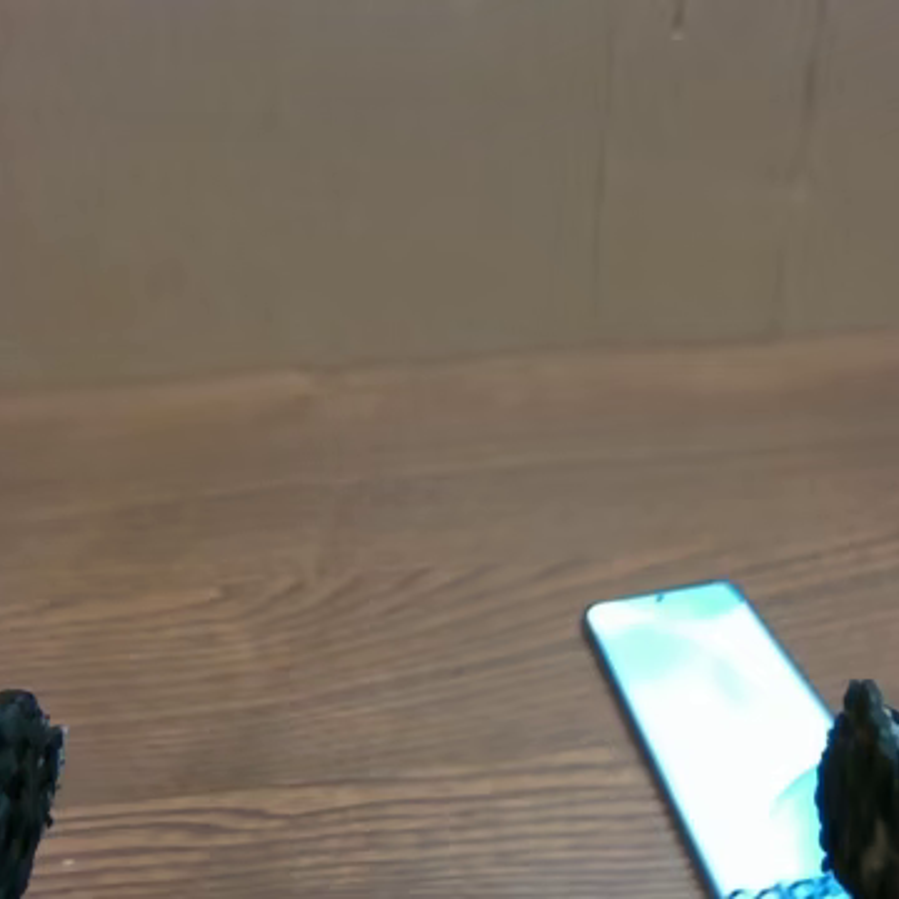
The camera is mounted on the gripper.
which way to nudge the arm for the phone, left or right right
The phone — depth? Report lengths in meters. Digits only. 0.319
